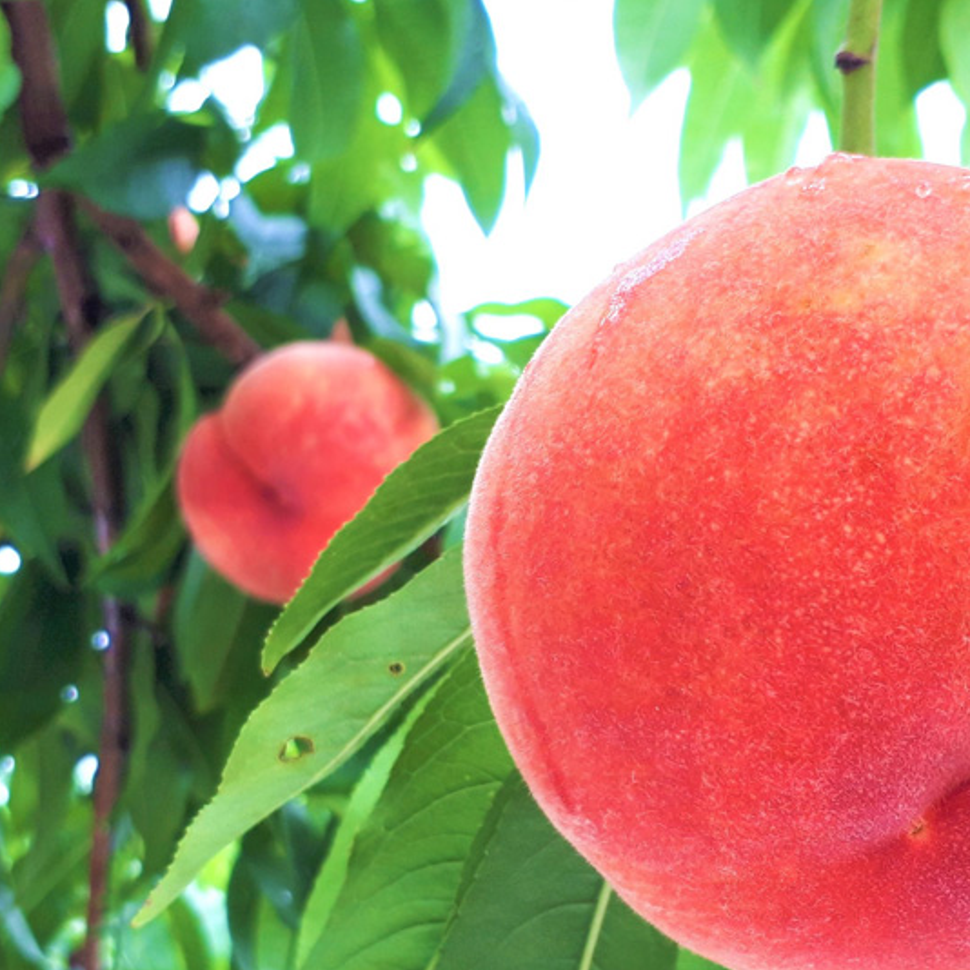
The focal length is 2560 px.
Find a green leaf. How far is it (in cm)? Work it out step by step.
Position in the image: (326, 711)
Edges: (138, 921), (460, 567)
Size in pixels = sqrt((460 - 138)^2 + (921 - 567)^2) = 479 px
True size ≈ 5.4 cm
Depth = focal length * true size / size in pixels = 2560 * 5.4 / 479 = 28.9 cm
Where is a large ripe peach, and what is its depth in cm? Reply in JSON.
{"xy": [918, 589], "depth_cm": 22.6}
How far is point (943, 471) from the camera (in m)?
0.227
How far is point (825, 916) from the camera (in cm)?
23.9
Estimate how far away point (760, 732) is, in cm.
23.0
